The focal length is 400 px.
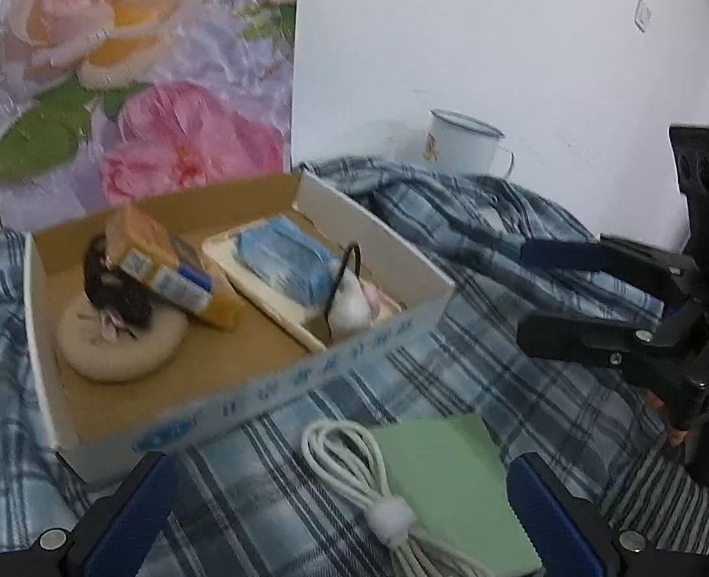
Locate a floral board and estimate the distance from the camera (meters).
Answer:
(143, 72), 0.285 meters

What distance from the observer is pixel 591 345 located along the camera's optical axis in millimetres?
124

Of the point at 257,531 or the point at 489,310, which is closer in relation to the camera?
the point at 257,531

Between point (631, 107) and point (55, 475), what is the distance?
1.401 meters

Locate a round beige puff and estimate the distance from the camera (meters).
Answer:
[118,347], 0.184 meters

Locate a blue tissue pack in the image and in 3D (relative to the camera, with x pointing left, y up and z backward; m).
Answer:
[283, 263], at (0.047, 0.017, -0.262)

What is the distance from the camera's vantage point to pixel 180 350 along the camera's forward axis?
0.214m

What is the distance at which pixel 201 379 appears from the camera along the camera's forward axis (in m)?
0.202

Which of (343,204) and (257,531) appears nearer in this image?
(257,531)

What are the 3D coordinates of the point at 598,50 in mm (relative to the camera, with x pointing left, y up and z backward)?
(-583, 597, -701)

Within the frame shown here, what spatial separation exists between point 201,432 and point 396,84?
0.537m

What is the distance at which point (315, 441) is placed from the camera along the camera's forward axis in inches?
6.57

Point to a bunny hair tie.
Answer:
[350,305]

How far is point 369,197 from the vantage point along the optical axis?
381 millimetres

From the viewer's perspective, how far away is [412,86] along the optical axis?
0.545 metres

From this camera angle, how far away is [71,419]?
15.6 cm

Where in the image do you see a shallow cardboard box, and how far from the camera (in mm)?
(253, 395), 175 mm

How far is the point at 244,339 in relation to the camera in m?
0.232

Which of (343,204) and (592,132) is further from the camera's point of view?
(592,132)

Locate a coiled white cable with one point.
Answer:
[409, 538]

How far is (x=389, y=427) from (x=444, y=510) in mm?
54

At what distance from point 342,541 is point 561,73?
911 mm

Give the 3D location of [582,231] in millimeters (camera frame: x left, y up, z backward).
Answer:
(-288, 80, -442)
